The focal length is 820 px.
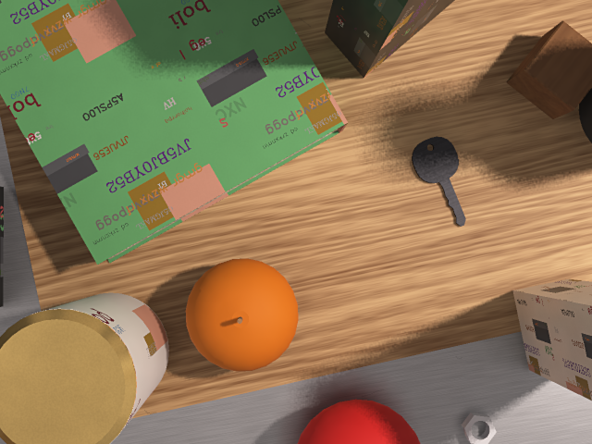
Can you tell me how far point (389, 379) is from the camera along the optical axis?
47.2 centimetres

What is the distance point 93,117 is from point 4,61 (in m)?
0.056

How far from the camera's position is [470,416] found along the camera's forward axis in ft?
1.537

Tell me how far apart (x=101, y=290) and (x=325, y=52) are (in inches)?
7.46

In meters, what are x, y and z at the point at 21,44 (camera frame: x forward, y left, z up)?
(0.436, 0.147, 0.095)

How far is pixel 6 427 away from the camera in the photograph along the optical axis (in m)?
0.344

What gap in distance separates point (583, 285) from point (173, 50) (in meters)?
0.252

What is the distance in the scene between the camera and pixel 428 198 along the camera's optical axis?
0.475 meters

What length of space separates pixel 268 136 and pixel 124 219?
0.292 feet

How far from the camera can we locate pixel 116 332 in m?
0.352

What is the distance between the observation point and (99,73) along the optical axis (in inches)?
17.20

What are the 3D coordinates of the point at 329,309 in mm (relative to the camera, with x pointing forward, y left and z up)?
(472, -20, -51)

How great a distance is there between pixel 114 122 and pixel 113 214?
1.93 inches

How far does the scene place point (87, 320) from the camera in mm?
348

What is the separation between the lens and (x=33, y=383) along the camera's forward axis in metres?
0.345

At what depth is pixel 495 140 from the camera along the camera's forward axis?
0.478 meters

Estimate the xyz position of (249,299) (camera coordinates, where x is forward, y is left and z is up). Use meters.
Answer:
(0.416, 0.024, -0.039)
